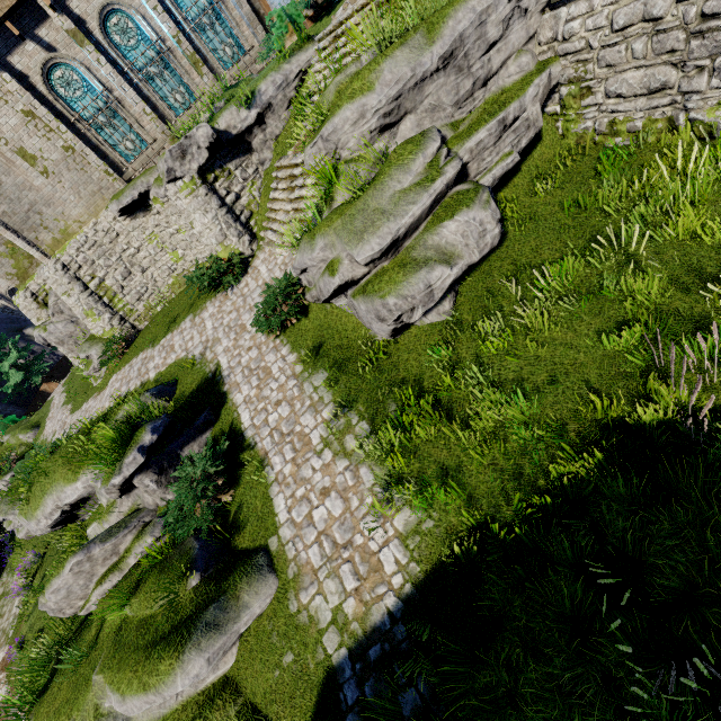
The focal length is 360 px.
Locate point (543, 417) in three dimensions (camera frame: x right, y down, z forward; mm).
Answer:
(2676, 832, 5270)

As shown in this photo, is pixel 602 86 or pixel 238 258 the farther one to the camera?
pixel 238 258

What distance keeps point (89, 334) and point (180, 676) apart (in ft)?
61.8

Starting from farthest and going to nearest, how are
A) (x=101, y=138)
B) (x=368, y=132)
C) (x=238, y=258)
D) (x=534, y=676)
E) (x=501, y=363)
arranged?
(x=101, y=138), (x=238, y=258), (x=368, y=132), (x=501, y=363), (x=534, y=676)

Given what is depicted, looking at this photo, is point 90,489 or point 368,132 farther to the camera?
point 90,489

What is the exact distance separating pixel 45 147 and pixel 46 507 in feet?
46.8

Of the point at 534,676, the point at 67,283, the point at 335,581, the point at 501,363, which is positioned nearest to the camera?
the point at 534,676

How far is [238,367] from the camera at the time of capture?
405 inches

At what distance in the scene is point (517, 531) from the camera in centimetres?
438

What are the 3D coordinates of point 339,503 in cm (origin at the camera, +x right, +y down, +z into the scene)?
(-36, 243, 616)

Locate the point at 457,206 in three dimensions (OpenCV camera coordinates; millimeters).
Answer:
(1771, -2794, 6551)

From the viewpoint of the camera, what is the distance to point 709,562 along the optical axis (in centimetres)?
354

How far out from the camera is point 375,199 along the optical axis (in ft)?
21.5

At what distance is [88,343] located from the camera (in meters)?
17.5

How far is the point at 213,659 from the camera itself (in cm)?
521

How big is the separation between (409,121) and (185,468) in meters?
8.88

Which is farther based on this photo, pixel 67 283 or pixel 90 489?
pixel 67 283

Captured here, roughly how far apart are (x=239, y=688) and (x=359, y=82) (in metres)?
10.6

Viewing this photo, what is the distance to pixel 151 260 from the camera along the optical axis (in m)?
17.2

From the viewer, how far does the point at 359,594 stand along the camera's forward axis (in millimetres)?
5164

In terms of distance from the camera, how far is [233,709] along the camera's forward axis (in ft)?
16.8

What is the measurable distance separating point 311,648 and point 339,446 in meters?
3.00

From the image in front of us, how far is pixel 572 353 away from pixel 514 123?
509 centimetres
